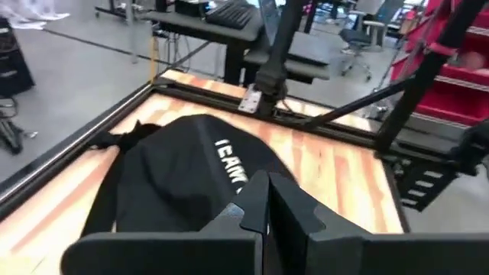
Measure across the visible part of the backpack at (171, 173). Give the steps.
Physical size: about 37.4 cm
Endpoints: (104, 177), (287, 168)
Size in the image = sqrt((287 - 104)^2 + (177 - 168)^2) = 183 px
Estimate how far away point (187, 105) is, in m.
0.793
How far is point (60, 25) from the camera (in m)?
3.539
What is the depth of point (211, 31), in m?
1.014
